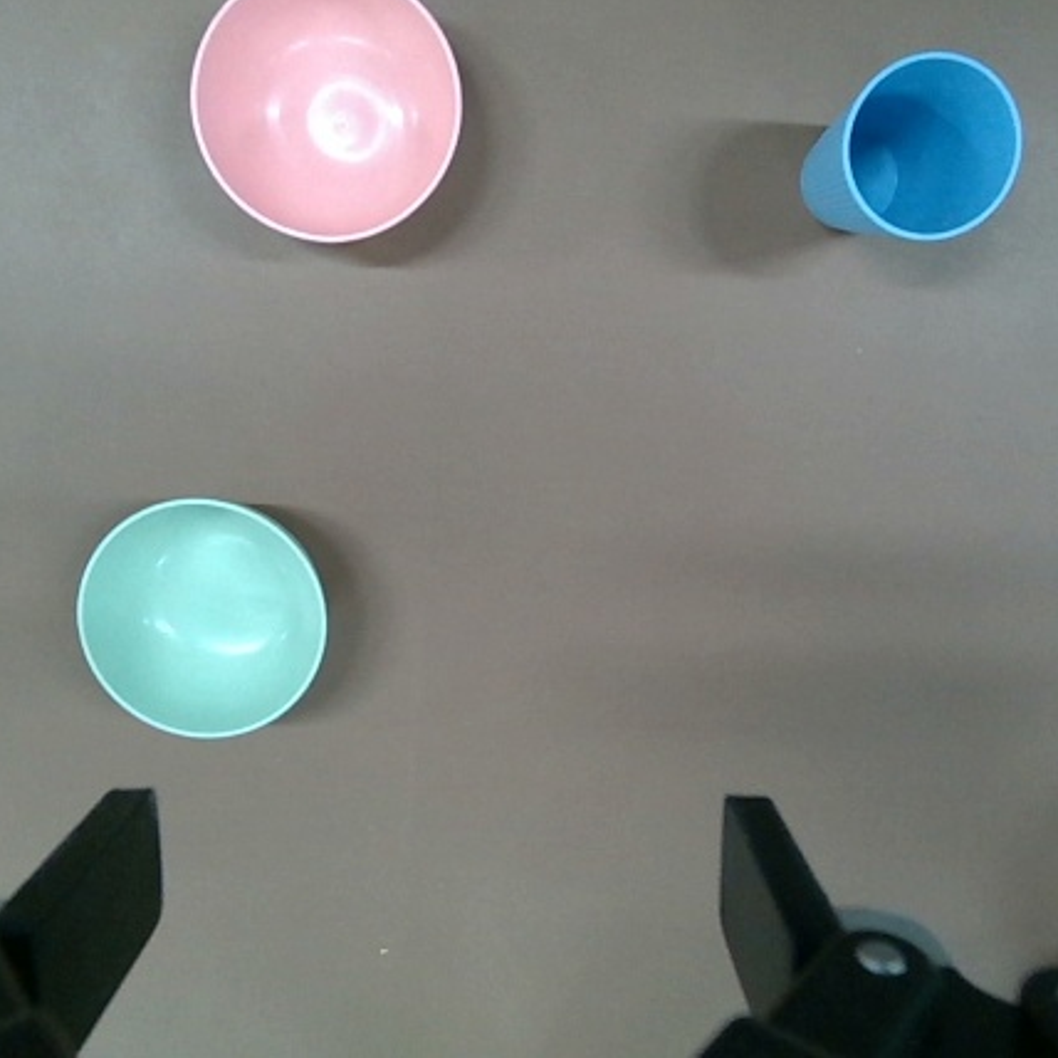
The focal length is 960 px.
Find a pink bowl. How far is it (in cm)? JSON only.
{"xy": [327, 92], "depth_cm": 51.7}
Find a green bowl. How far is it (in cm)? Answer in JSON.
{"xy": [201, 601], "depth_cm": 56.9}
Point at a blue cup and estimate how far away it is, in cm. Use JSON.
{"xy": [920, 156], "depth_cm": 51.0}
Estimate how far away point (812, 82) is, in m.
0.529
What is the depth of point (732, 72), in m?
0.528
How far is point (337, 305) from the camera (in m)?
0.545
